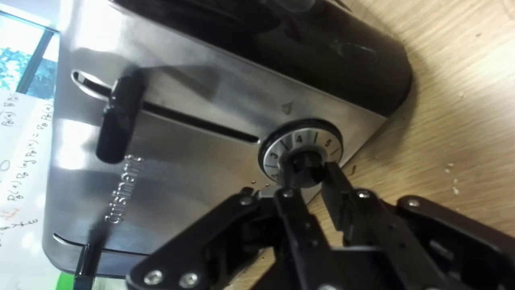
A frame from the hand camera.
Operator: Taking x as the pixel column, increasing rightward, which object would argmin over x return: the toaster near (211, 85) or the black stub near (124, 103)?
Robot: the black stub
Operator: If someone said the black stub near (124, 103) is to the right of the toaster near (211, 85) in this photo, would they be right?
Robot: no
